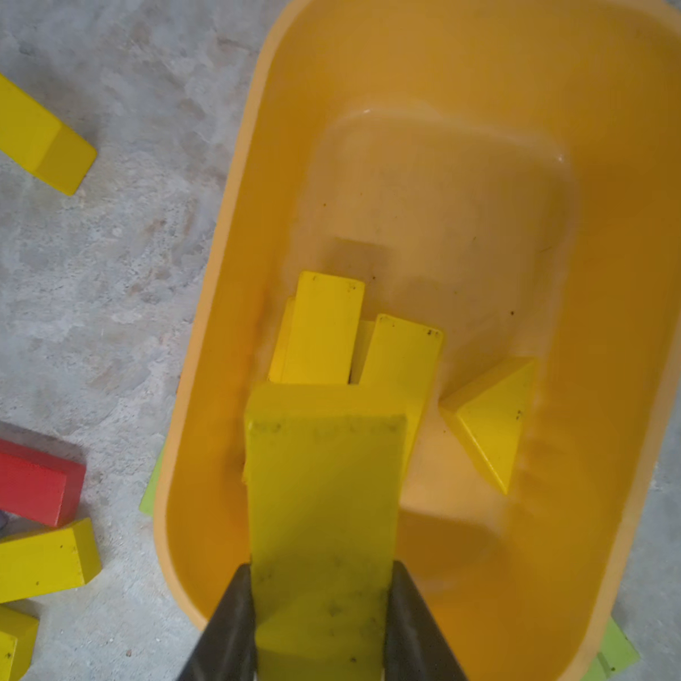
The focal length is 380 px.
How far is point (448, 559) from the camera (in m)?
0.195
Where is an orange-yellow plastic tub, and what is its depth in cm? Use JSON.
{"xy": [487, 157], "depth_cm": 19.1}
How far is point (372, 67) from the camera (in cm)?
17.1
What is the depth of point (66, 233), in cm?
22.0
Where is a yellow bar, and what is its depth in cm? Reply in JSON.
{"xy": [45, 561], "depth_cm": 20.4}
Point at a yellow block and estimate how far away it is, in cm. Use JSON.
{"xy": [48, 150], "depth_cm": 19.0}
